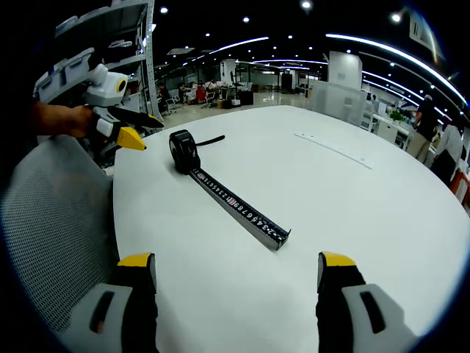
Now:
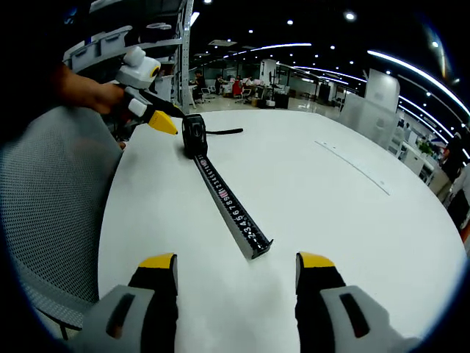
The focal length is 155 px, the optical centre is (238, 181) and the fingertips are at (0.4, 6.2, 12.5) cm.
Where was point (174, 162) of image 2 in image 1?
[171, 180]
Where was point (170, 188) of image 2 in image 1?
[177, 207]
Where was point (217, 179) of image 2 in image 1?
[220, 189]
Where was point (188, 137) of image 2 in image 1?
[180, 155]
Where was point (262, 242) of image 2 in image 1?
[281, 234]
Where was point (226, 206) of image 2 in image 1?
[239, 211]
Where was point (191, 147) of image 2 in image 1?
[185, 163]
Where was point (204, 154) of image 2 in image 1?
[198, 168]
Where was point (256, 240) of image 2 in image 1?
[275, 234]
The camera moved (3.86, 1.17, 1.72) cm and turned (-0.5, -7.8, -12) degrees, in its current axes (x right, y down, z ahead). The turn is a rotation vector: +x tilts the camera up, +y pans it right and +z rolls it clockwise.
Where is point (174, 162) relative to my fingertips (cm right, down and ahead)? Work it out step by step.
In image 1: (171, 180)
Lens distortion: small
Corrected for the turn = (171, 180) rotated by (0.5, 7.8, 12) degrees = (196, 168)
Parallax in x = 196 − 174 = 22 px
Pixels from centre = 196 − 238 = -42 px
Depth = (focal length × move right − pixels from centre × move ahead) / parallax = (155 × 3.86 − (-42) × 1.72) / 22 = (598.3 − (-72.24)) / 22 = 670.54 / 22 = 30.5 cm
Right of the camera ≈ -13.4 cm
Down from the camera ≈ -4.1 cm
From the fingertips = (right, down, depth) − fingertips = (-13.4, -4.1, 30.5) − (0.4, 6.2, 12.5) = (-13.8, -10.3, 18.0) cm
Is that point where the fingertips would close? no
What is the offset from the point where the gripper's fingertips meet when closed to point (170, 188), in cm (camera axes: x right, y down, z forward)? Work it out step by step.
In image 1: (177, 207)
Lens distortion: small
Corrected for the turn = (177, 207) rotated by (0.5, 7.8, 12) degrees = (197, 194)
Parallax in x = 197 − 170 = 27 px
Pixels from centre = 197 − 238 = -41 px
Depth = (focal length × move right − pixels from centre × move ahead) / parallax = (155 × 3.86 − (-41) × 1.72) / 27 = (598.3 − (-70.52)) / 27 = 668.82 / 27 = 24.8 cm
Right of the camera ≈ -11.6 cm
Down from the camera ≈ 1.2 cm
From the fingertips = (right, down, depth) − fingertips = (-11.6, 1.2, 24.8) − (0.4, 6.2, 12.5) = (-12.0, -5.0, 12.3) cm
Is that point where the fingertips would close? no
